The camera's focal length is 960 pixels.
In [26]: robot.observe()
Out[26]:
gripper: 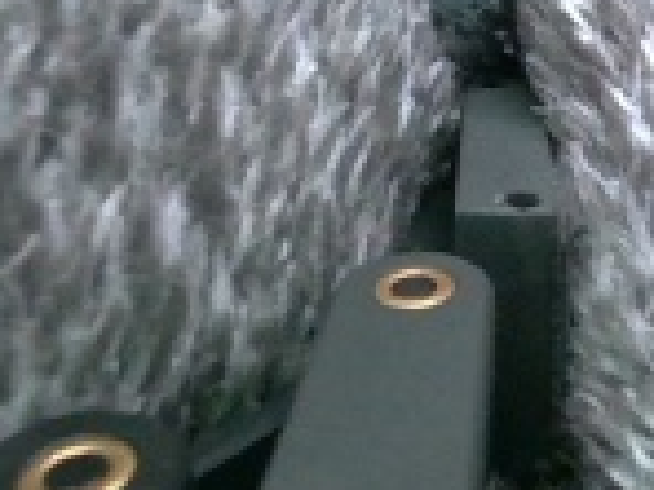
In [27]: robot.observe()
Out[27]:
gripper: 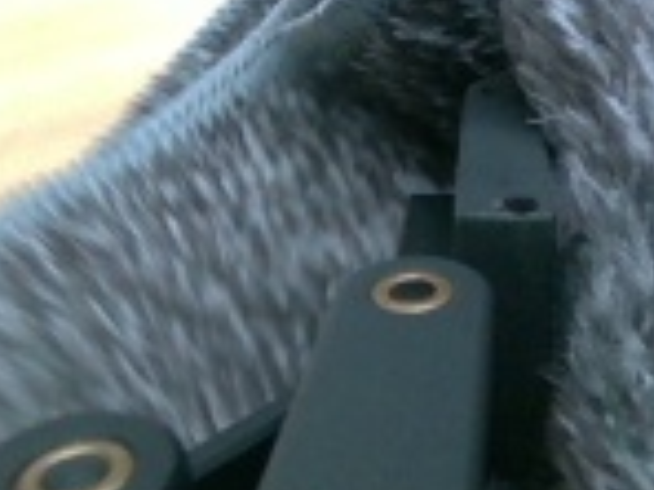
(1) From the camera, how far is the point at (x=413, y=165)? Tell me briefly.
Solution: Approximately 12.8cm.
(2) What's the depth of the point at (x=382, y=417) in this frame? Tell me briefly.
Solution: Close to 6.5cm.
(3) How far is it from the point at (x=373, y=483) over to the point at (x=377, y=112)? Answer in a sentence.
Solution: I get 7.8cm.
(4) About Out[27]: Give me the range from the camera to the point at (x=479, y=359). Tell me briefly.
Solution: Looks like 6.9cm.
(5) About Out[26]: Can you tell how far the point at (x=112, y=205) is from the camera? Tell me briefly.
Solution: Somewhere near 8.7cm.
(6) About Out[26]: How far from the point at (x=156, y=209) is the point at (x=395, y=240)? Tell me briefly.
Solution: approx 2.3cm
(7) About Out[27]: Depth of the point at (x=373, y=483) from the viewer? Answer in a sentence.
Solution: That's 5.9cm.
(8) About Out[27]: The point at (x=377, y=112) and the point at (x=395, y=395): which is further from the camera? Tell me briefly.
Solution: Probably the point at (x=377, y=112).
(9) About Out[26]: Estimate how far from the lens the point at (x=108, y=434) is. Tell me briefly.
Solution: Close to 7.0cm.
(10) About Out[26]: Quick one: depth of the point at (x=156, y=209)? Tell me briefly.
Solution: 8.9cm or so.
